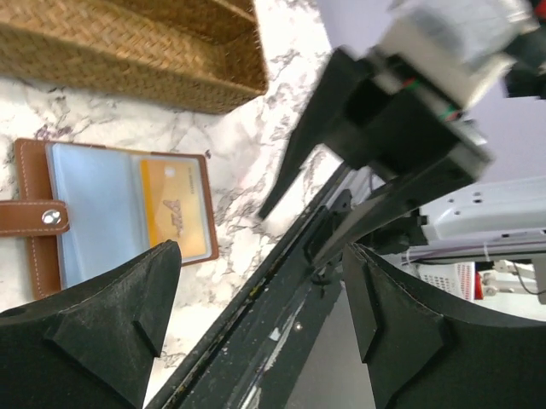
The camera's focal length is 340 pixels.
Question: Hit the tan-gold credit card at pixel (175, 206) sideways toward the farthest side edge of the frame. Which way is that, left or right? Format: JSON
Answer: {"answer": "right"}

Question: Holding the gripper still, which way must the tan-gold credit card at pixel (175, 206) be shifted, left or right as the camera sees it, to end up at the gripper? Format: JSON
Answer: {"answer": "right"}

